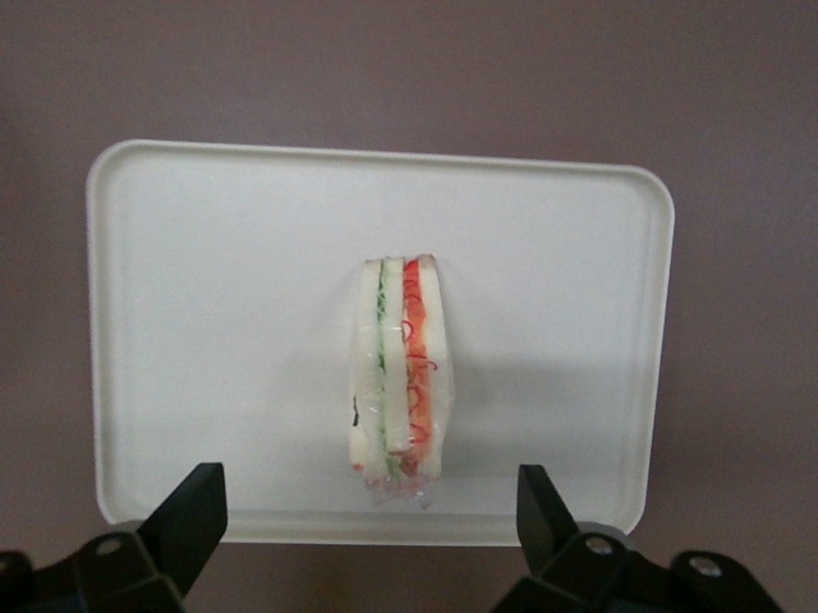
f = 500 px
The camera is 330 mm above the tabletop.
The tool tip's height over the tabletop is 173 mm.
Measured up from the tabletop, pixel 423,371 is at 68 mm.
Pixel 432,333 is 56 mm above the tabletop.
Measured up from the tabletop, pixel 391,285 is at 31 mm.
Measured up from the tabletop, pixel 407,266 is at 16 mm.
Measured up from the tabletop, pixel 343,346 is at 0 mm.
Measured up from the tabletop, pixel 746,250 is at 0 mm.
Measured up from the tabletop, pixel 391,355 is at 66 mm.
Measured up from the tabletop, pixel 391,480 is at 70 mm.
